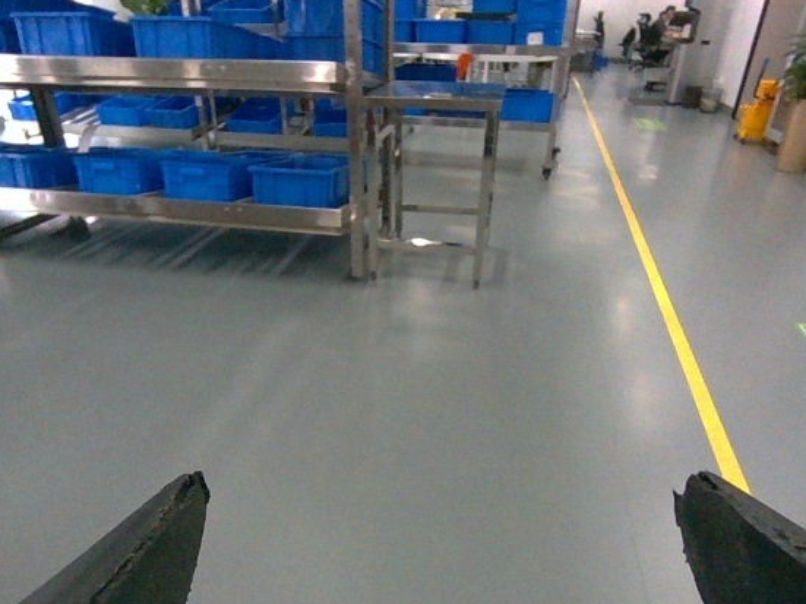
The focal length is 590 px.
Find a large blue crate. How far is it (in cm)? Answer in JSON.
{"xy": [306, 180], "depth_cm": 235.2}
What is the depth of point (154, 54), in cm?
224.8
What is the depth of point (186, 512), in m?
0.09
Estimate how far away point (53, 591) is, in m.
0.07
